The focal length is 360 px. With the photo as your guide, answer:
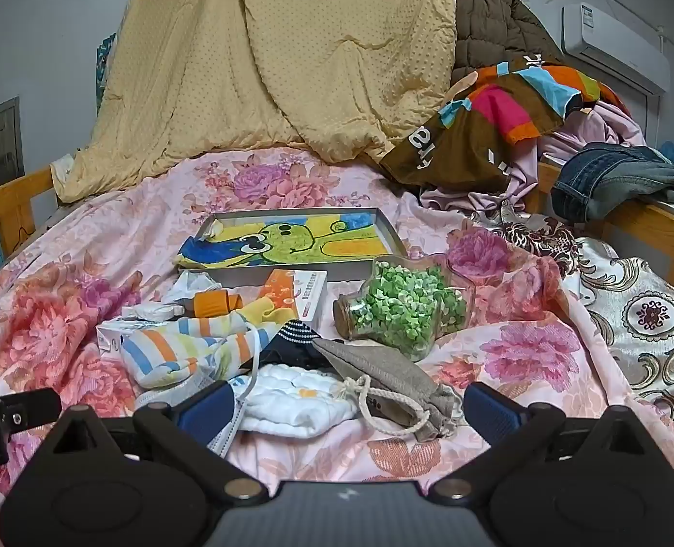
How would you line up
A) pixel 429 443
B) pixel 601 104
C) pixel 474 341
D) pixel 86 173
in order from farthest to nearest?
pixel 86 173 → pixel 601 104 → pixel 474 341 → pixel 429 443

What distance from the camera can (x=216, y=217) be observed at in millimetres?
722

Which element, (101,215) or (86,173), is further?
(86,173)

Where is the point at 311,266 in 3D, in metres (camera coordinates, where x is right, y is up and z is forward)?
(-0.037, 0.010, 0.516)

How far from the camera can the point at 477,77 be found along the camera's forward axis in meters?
0.758

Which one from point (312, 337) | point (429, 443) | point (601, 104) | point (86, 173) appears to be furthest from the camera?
point (86, 173)

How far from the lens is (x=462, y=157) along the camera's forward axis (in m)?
0.682

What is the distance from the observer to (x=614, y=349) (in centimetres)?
31.0

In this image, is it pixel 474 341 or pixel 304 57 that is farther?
pixel 304 57

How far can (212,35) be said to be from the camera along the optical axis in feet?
3.036

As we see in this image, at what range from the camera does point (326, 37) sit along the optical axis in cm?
102.4

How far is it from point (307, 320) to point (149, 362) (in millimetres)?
176

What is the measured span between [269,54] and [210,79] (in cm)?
20.0

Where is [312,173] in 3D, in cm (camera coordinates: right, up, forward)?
(-6.2, 24.7, 86.5)

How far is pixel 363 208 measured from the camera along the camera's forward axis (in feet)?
2.477

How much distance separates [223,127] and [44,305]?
0.701 meters

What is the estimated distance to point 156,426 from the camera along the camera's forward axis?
72mm

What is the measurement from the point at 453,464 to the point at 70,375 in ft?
1.256

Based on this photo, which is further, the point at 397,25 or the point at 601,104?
the point at 397,25

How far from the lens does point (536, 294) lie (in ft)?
1.309

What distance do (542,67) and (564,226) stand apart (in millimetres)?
468

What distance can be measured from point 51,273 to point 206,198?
45.1 centimetres

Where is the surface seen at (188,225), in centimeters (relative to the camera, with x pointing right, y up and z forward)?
(-30.3, 10.1, 69.1)
